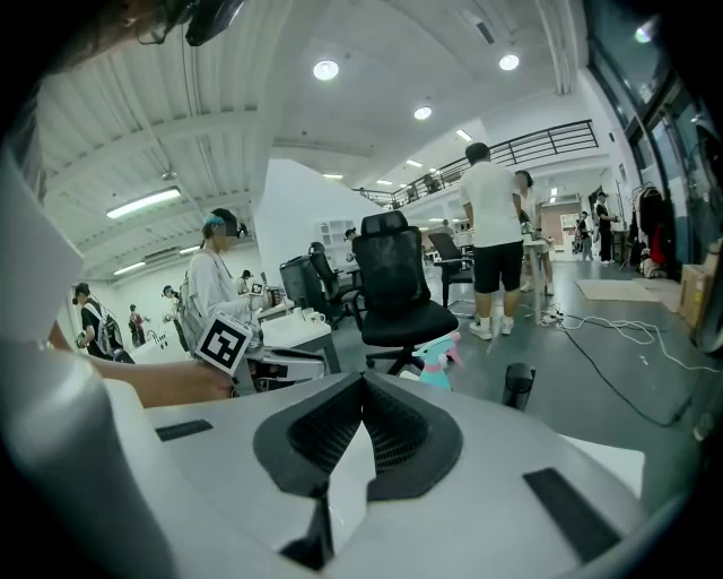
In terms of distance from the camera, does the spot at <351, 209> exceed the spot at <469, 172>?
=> yes
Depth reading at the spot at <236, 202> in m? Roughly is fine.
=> 2.5 m
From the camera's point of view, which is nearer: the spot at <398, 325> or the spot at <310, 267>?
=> the spot at <398, 325>
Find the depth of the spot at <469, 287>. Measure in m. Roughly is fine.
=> 2.8 m
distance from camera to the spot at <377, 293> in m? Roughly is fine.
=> 1.2 m
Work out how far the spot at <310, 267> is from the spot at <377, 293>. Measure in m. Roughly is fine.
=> 1.5 m
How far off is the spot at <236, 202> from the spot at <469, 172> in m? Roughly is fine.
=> 3.5 m
